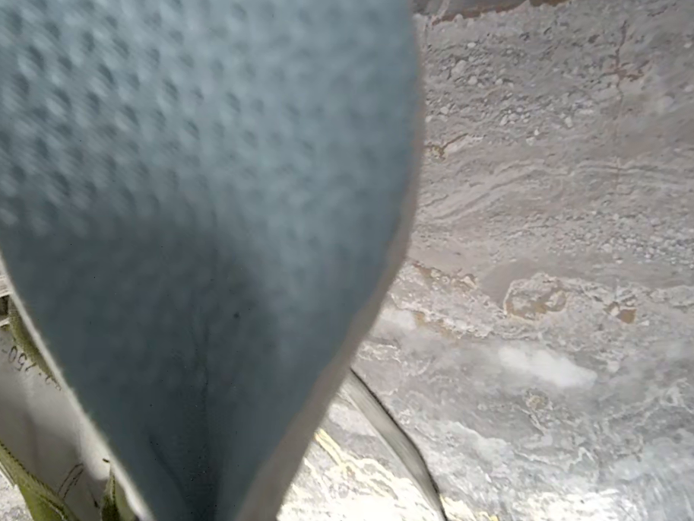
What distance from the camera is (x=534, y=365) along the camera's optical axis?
238 millimetres

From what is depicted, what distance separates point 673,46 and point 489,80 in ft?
0.20

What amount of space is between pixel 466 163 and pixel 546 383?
0.295 feet

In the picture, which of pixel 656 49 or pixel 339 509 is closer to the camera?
pixel 656 49

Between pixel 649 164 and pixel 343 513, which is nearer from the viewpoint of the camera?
pixel 649 164

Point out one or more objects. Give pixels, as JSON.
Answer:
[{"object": "pale blue insole", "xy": [188, 116]}]

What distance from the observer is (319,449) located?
255 millimetres

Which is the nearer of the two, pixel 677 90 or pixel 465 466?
pixel 677 90

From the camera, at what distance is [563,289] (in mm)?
235

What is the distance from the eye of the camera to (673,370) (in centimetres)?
23.2

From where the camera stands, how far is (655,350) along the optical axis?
232mm

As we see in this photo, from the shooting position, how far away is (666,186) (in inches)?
8.96

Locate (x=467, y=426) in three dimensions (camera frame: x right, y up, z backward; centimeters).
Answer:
(4.8, -6.6, -24.4)

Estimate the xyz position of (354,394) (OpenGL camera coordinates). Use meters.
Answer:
(0.001, -0.058, -0.250)

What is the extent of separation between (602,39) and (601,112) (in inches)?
1.02

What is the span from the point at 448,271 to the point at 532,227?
0.116ft

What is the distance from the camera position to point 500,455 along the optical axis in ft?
0.80

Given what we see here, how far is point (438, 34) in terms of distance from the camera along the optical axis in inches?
9.16
